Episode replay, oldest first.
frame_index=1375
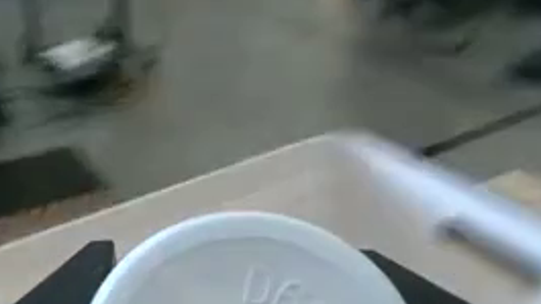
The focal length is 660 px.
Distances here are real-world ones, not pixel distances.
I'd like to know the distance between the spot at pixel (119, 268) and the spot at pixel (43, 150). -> The estimated distance from the spot at pixel (43, 150) to the spot at pixel (119, 268) is 2.68m.
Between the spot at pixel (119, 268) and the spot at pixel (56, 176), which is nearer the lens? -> Between the spot at pixel (56, 176) and the spot at pixel (119, 268), the one closer to the camera is the spot at pixel (119, 268).
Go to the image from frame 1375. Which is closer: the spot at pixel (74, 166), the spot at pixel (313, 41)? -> Comparing the spot at pixel (74, 166) with the spot at pixel (313, 41), the nearer to the camera is the spot at pixel (74, 166).
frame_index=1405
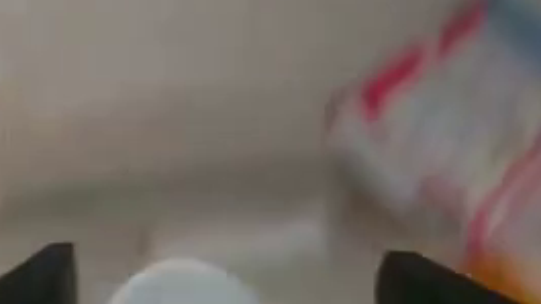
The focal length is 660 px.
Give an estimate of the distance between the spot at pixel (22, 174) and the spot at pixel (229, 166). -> A straight line from the spot at pixel (22, 174) to the spot at pixel (229, 166) would be 0.09m long.
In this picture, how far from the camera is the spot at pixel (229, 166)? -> In camera coordinates, the spot at pixel (229, 166) has a depth of 0.29m.
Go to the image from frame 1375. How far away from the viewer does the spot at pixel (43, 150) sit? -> The depth of the spot at pixel (43, 150) is 2.60m.
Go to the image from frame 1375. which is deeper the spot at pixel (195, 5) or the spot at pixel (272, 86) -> In terms of distance to the camera, between the spot at pixel (195, 5) and the spot at pixel (272, 86) the larger belongs to the spot at pixel (195, 5).
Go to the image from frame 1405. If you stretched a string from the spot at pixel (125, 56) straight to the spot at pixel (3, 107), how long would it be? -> The estimated distance from the spot at pixel (3, 107) to the spot at pixel (125, 56) is 0.07m.
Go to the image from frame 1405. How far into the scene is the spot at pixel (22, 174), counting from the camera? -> The spot at pixel (22, 174) sits 0.27m from the camera.
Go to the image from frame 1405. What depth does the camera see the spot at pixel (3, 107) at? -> The spot at pixel (3, 107) lies at roughly 0.28m from the camera.
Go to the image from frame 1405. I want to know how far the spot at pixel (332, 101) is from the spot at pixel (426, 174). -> The vector from the spot at pixel (332, 101) to the spot at pixel (426, 174) has a length of 0.07m.
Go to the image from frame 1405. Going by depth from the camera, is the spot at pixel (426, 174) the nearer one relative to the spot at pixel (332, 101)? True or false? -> true
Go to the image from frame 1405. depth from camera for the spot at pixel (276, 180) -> From the look of it, the spot at pixel (276, 180) is 0.29m from the camera.
